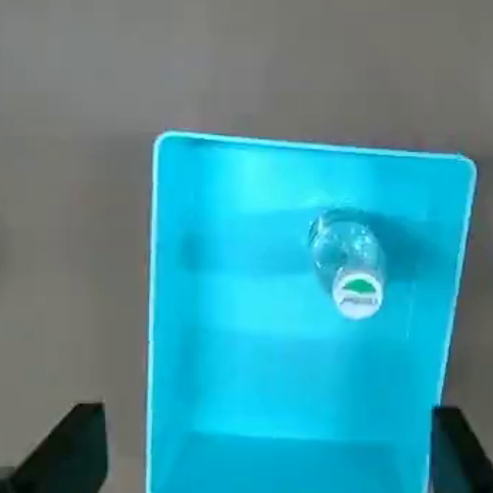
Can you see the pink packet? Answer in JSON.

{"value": false}

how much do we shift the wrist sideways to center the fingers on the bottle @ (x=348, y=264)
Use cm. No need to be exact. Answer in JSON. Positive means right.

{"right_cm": 4}

